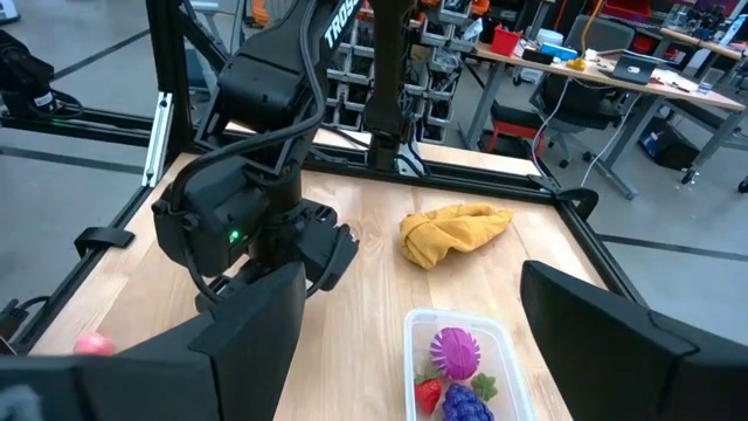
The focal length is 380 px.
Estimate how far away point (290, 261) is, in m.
0.359
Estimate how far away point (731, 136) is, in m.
2.914
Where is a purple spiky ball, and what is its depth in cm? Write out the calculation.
Position in the image: (455, 349)
Edges: (431, 356), (479, 351)
Size in the image = sqrt((479 - 431)^2 + (356 - 351)^2) = 48 px
Real size: about 5.1 cm
Distance = focal length * real size / size in the image = 380 * 5.1 / 48 = 40.4 cm
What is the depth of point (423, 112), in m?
2.261
